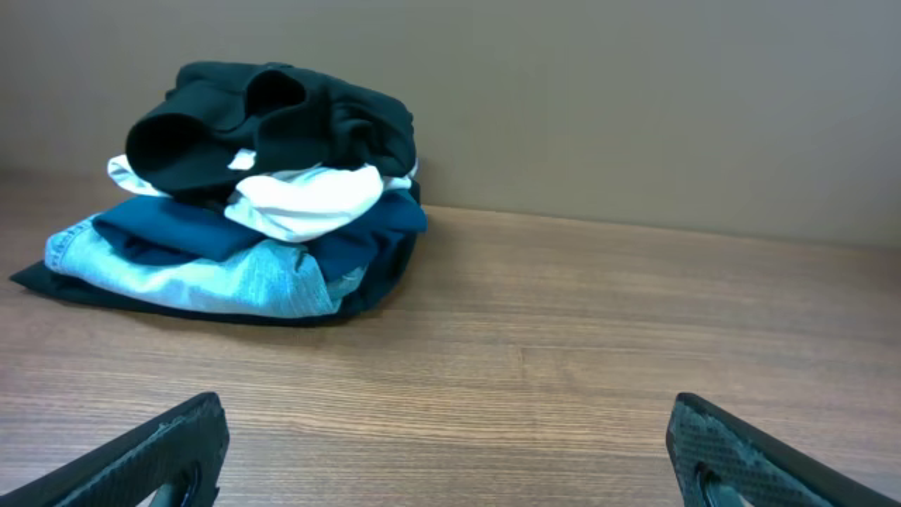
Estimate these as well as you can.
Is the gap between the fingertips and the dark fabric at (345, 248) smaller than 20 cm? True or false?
false

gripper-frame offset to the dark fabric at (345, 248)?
8.4 cm to the left, then 8.4 cm down, then 25.9 cm forward

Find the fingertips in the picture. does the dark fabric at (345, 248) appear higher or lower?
higher

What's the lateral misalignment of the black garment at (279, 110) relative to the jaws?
12.3 cm to the left

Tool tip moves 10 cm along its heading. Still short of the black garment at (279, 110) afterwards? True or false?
true

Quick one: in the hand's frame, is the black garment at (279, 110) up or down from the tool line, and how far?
2.1 cm up

